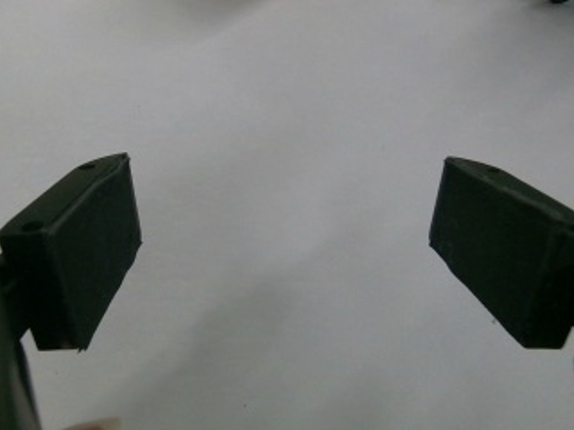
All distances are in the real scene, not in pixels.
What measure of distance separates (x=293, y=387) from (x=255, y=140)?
109mm

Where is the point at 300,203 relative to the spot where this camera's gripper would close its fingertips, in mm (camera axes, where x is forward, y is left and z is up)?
(59, -7, 0)

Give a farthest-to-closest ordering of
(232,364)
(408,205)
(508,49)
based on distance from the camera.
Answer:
(508,49), (408,205), (232,364)

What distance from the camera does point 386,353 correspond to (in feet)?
0.45

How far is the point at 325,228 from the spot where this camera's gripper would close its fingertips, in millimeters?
57

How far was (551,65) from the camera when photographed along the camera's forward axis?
21.3 centimetres

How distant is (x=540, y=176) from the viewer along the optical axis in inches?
6.96

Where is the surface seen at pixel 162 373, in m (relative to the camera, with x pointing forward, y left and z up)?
(0.131, 0.043, -0.054)

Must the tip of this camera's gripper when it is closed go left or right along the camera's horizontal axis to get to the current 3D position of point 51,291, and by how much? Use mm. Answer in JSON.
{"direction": "left", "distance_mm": 41}

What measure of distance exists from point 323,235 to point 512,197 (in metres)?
0.09

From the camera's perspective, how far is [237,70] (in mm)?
208

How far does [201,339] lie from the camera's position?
0.14 metres

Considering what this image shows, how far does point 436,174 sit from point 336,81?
0.235ft

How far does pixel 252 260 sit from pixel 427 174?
87 mm

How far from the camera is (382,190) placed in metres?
0.17

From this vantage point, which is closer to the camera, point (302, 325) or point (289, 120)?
point (302, 325)

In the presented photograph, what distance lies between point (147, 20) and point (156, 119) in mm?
82

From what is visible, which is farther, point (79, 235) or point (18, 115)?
point (18, 115)

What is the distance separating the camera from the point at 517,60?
21.5 cm

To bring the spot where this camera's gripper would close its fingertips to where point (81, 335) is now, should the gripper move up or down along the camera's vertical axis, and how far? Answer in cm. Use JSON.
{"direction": "down", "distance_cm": 2.8}

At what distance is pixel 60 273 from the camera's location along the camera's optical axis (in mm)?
67

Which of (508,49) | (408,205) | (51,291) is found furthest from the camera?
(508,49)

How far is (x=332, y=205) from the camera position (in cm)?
16.7

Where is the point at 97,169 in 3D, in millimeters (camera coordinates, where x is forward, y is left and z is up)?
(88, 44, 11)

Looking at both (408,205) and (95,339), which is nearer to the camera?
(95,339)

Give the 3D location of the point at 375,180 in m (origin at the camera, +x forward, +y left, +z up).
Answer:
(0.174, -0.039, 0.015)
